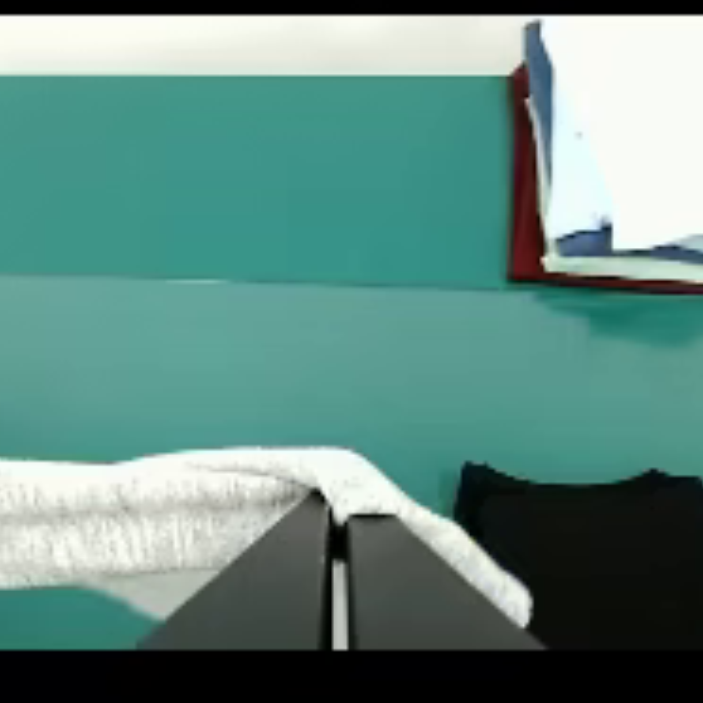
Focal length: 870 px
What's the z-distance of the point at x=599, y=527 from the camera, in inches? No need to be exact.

26

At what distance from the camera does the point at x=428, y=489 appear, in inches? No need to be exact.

28

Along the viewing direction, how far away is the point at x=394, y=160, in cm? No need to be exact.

92

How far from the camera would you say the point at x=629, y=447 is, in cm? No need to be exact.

72

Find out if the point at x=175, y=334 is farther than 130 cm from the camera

no

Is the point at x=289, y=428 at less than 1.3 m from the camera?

yes

